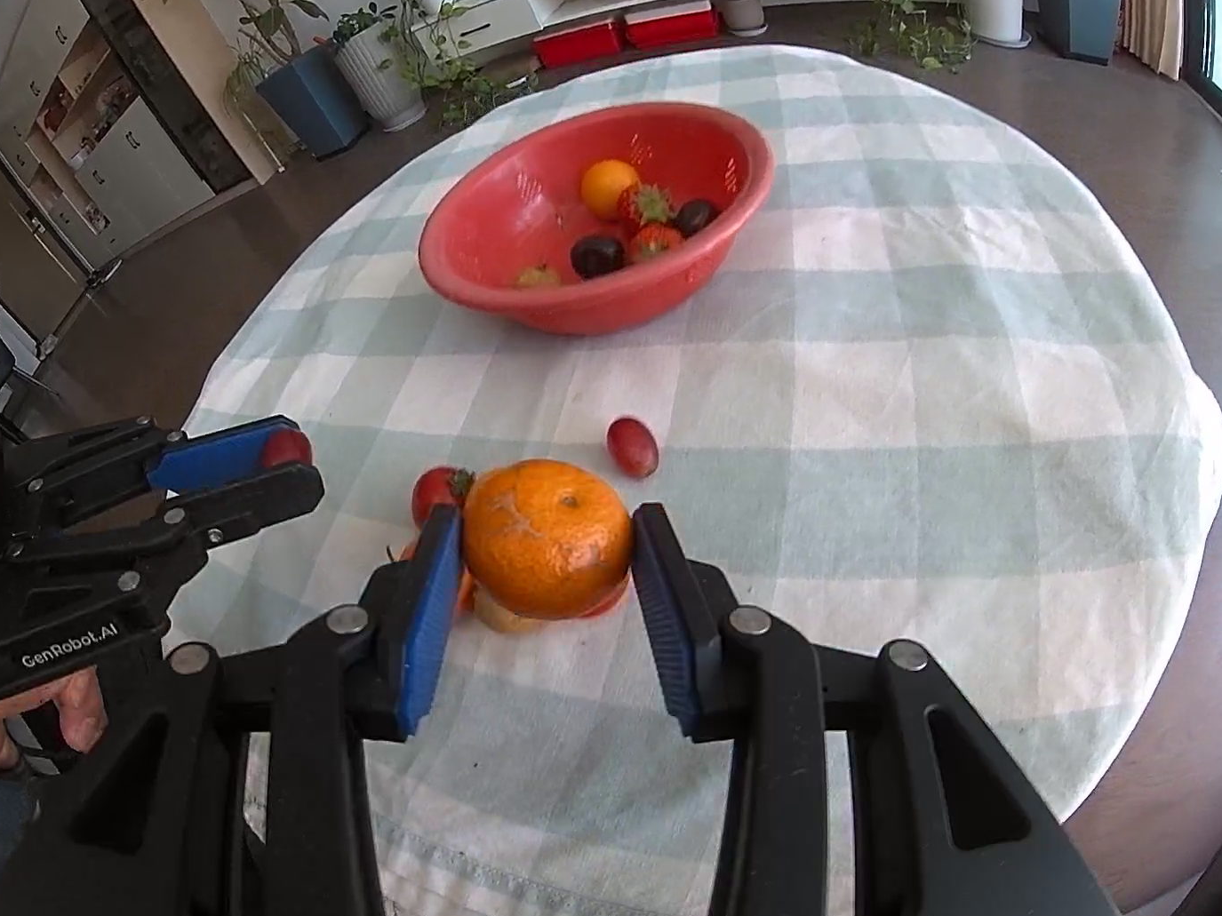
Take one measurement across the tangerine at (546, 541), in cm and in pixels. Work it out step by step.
Physical span ≈ 3.6 cm
Edges: (546, 623), (548, 459)
Span in the image = √((548 − 546)² + (623 − 459)²) = 164 px
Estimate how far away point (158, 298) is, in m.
2.414
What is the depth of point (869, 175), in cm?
28.1
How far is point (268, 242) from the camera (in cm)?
205.8
